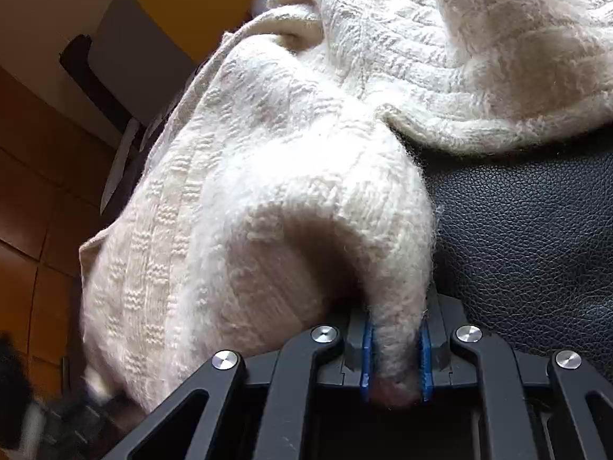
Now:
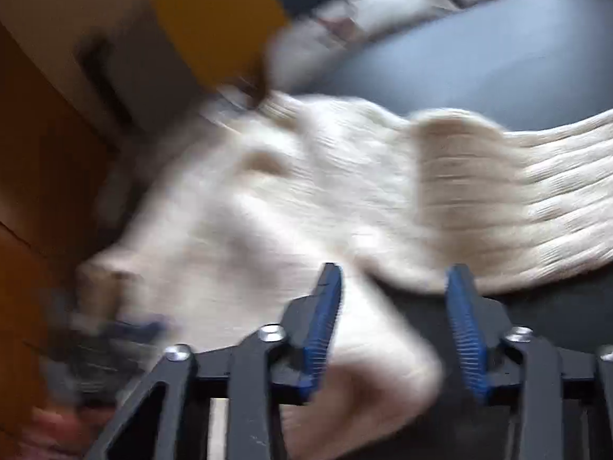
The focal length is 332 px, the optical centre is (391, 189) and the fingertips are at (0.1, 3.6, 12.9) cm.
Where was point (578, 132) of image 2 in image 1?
out of view
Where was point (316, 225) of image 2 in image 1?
[341, 82]
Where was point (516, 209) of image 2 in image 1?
[579, 11]
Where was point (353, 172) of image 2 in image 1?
[371, 21]
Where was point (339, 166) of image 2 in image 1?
[355, 15]
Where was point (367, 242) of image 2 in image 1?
[403, 98]
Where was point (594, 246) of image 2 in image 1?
out of view
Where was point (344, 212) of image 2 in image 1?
[369, 67]
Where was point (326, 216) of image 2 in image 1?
[350, 74]
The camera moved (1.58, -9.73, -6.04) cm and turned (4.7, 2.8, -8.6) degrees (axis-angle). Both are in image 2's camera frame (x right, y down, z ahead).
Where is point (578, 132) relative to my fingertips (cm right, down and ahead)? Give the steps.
Match in image 1: out of view, so can't triangulate
Estimated depth ≈ 26.3 cm
Right of the camera ≈ 16.9 cm
Down from the camera ≈ -5.1 cm
Offset = (right, down, depth) − fingertips = (16.9, -5.1, 26.3) − (0.1, 3.6, 12.9) = (16.8, -8.7, 13.4) cm
If I closed now, would that point be between the fingertips? no
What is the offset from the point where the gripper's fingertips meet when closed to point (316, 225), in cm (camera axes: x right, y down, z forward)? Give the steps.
Match in image 1: (341, 82)
Lens distortion: small
With the camera's turn undone = (341, 82) rotated by (-4.7, -2.8, 8.6) degrees = (340, 103)
Shift in y = 103 − 225 = -122 px
Pixels from centre = 103 − 189 = -86 px
Depth = (focal length × move down − pixels from centre × move ahead) / shift = (332 × (-9.73) − (-86) × (-6.04)) / (-122) = (-3230.36 − 519.44) / (-122) = -3749.8 / (-122) = 30.7 cm
Right of the camera ≈ -7.1 cm
Down from the camera ≈ 3.4 cm
Offset = (right, down, depth) − fingertips = (-7.1, 3.4, 30.7) − (0.1, 3.6, 12.9) = (-7.2, -0.2, 17.8) cm
If I closed now, would that point be between the fingertips? no
